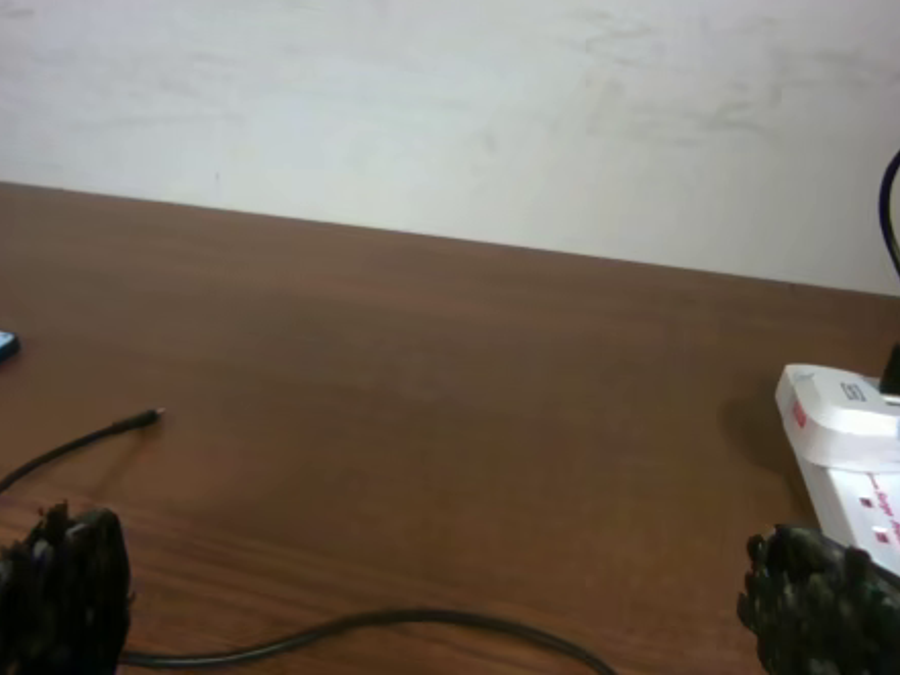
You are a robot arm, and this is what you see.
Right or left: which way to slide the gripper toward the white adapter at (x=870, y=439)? My answer: right.
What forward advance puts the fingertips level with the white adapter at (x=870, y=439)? 19.6cm along the approach axis.
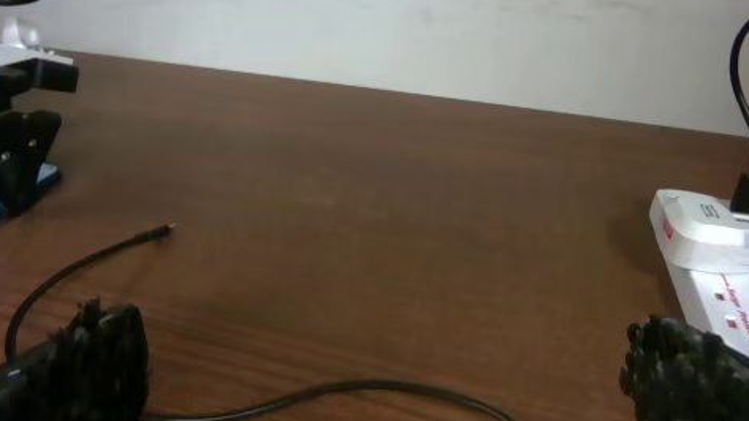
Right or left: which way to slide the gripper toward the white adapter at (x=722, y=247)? My answer: right.
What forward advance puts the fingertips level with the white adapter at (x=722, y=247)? 19.7cm along the approach axis.
